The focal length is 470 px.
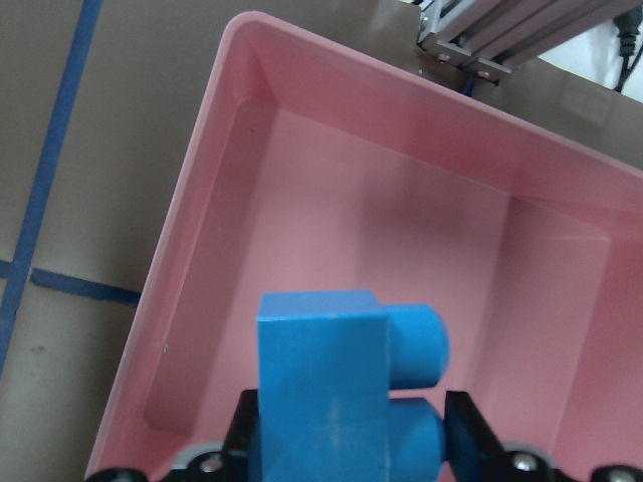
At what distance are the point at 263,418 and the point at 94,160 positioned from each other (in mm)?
225

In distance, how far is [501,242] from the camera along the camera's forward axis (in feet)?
1.130

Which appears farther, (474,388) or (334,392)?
(474,388)

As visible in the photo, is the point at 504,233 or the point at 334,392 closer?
the point at 334,392

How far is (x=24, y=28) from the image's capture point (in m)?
0.277

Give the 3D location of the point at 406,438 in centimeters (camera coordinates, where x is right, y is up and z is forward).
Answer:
(2.4, -5.8, 13.8)

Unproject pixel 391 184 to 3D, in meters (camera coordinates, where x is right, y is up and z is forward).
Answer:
(0.047, 0.041, 0.324)

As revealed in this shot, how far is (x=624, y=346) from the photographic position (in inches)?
13.09

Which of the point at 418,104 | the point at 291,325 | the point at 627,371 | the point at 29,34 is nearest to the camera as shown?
the point at 291,325

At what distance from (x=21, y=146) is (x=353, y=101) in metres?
0.200

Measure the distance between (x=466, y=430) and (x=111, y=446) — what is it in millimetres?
161

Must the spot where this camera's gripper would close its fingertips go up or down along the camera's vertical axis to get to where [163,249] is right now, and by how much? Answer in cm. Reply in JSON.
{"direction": "up", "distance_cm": 5.5}

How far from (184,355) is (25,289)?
0.103 metres

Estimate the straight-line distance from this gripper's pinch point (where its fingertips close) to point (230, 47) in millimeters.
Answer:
161

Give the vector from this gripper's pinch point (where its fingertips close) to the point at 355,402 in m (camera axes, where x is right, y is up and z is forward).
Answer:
(-0.004, 0.013, -0.030)

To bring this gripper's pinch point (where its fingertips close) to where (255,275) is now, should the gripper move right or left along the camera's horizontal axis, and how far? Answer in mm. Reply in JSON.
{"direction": "left", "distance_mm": 57}

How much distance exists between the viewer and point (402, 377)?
0.446 feet

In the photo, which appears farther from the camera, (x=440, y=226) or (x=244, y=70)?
(x=440, y=226)

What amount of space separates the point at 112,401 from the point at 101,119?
0.575 ft

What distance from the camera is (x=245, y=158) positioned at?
303 millimetres

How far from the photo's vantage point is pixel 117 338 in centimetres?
29.5

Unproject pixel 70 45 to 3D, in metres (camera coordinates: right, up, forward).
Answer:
(-0.154, 0.120, 0.282)

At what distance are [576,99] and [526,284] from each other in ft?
0.481

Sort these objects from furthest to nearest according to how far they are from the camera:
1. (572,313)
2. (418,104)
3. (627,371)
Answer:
(572,313) > (627,371) > (418,104)

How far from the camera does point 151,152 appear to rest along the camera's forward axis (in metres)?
0.294

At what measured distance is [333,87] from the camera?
25.3cm

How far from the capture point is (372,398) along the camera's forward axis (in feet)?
0.427
